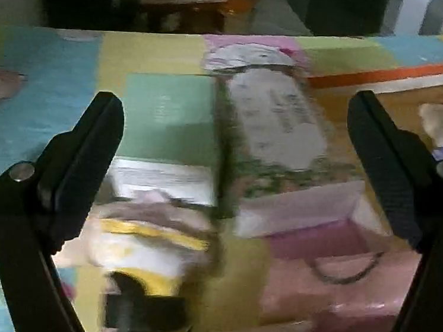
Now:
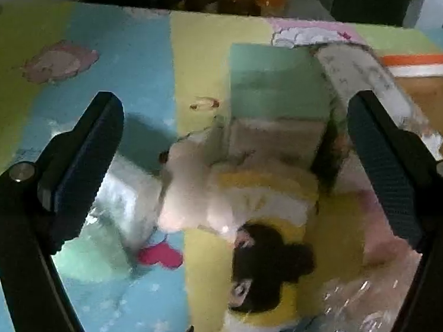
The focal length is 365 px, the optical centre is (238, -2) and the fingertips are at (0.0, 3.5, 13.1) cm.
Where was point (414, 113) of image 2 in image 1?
[330, 150]
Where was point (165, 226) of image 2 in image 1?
[56, 261]
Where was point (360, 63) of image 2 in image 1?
[277, 91]
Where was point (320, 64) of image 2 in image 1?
[229, 94]
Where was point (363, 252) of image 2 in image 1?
[261, 307]
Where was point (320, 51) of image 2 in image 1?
[235, 77]
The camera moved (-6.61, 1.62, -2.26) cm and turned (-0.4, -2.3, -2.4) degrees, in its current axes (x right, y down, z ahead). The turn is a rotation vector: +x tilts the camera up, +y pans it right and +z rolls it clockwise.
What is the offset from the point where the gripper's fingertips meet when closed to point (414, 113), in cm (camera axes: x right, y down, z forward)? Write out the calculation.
Match in image 1: (330, 150)
Lens distortion: too large to triangulate
Depth by eye ≈ 24.3 cm
Right of the camera ≈ 13.3 cm
Down from the camera ≈ 8.7 cm
From the fingertips = (right, down, depth) − fingertips = (13.3, 8.7, 24.3) − (0.0, 3.5, 13.1) = (13.3, 5.2, 11.2) cm
Would closing now pinch that exact spot? no
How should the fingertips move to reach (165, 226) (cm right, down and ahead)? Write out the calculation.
Match in image 1: (56, 261)
Lens distortion: too large to triangulate
Depth by eye ≈ 18.4 cm
Right of the camera ≈ -4.3 cm
Down from the camera ≈ 13.6 cm
From the fingertips = (right, down, depth) − fingertips = (-4.3, 13.6, 18.4) − (0.0, 3.5, 13.1) = (-4.3, 10.1, 5.3) cm
Would closing now pinch that exact spot? no
